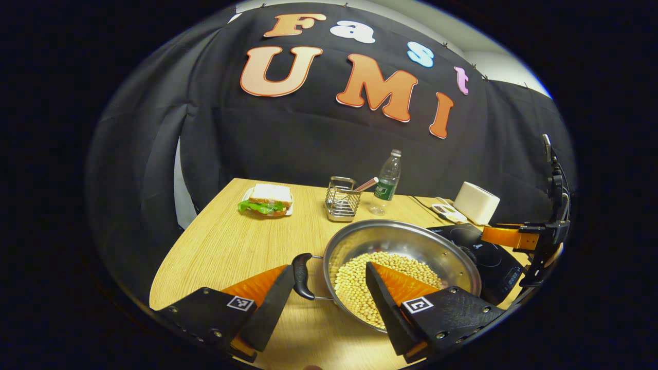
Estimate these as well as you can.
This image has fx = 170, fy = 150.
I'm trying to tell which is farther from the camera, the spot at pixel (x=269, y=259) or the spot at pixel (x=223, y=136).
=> spot at pixel (x=223, y=136)
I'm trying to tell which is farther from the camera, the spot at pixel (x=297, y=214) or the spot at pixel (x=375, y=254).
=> spot at pixel (x=297, y=214)
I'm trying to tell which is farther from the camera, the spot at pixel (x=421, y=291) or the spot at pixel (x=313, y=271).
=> spot at pixel (x=313, y=271)
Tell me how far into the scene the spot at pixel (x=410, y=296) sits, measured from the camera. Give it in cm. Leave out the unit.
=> 8
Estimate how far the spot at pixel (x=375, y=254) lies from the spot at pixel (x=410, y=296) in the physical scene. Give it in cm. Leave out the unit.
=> 24
